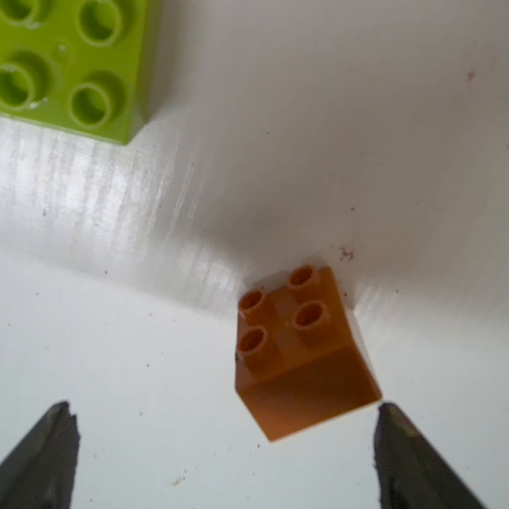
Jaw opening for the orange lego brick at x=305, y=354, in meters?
Best guess: 0.031m.
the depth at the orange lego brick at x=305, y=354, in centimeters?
Around 9.9cm.
